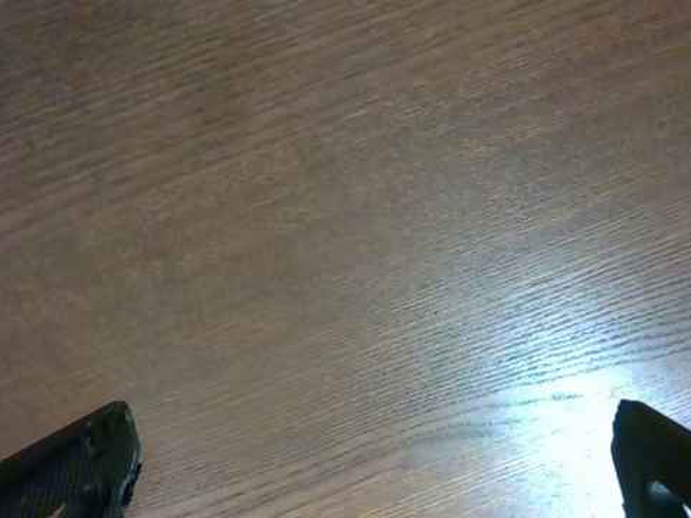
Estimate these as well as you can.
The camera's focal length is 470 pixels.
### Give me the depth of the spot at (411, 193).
20.4 cm

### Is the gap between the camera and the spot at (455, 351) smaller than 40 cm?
Yes

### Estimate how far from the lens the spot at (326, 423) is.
22.7 cm

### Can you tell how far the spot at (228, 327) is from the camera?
21.2 cm

